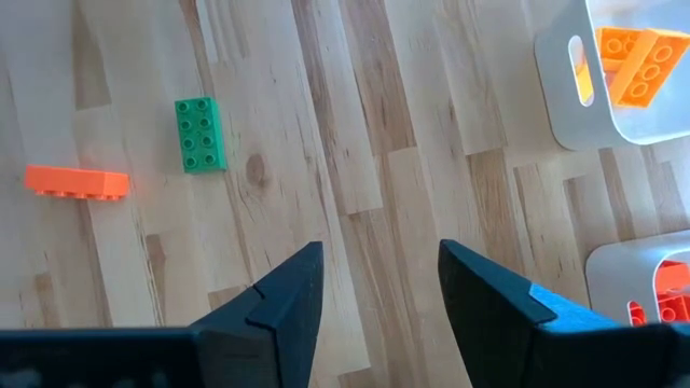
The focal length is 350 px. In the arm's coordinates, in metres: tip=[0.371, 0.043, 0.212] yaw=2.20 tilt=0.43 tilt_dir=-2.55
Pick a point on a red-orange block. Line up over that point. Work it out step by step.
Red-orange block: pixel (51, 181)
Going straight down, the gripper lands at: (358, 229)
Offset right in the image ≈ -0.255 m
Offset up in the image ≈ 0.039 m
Image right, in the arm's axes = (cos(yaw), sin(yaw)) = (cos(2.20), sin(2.20)) = (-0.589, 0.808)
Image up, in the arm's axes = (-sin(yaw), cos(yaw)) = (-0.808, -0.589)
Move = offset right × image right + offset up × image up = -0.255 × (-0.589, 0.808) + 0.039 × (-0.808, -0.589) = (0.119, -0.229) m
New position = tip + move = (0.371, 0.043) + (0.119, -0.229) = (0.490, -0.186) m
Distance to move = √(0.119² + (-0.229)²) = 0.258 m
Already lined up (within 0.02 m)? 0.258 ≥ 0.02, so no
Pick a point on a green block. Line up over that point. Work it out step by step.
Green block: pixel (199, 125)
Going straight down, the gripper lands at: (358, 229)
Offset right in the image ≈ -0.139 m
Offset up in the image ≈ 0.089 m
Image right, in the arm's axes = (cos(yaw), sin(yaw)) = (cos(2.20), sin(2.20)) = (-0.589, 0.808)
Image up, in the arm's axes = (-sin(yaw), cos(yaw)) = (-0.808, -0.589)
Move = offset right × image right + offset up × image up = -0.139 × (-0.589, 0.808) + 0.089 × (-0.808, -0.589) = (0.010, -0.165) m
New position = tip + move = (0.371, 0.043) + (0.010, -0.165) = (0.381, -0.122) m
Distance to move = √(0.010² + (-0.165)²) = 0.165 m
Already lined up (within 0.02 m)? 0.165 ≥ 0.02, so no
